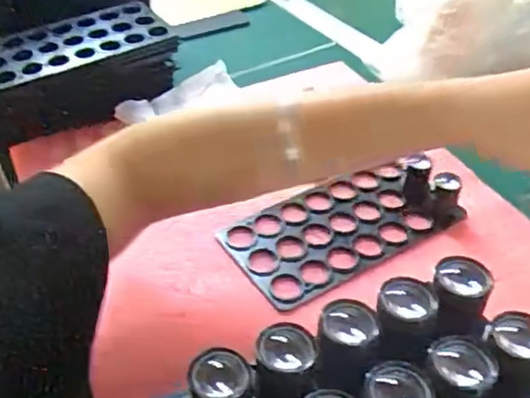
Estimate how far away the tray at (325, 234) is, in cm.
50.1
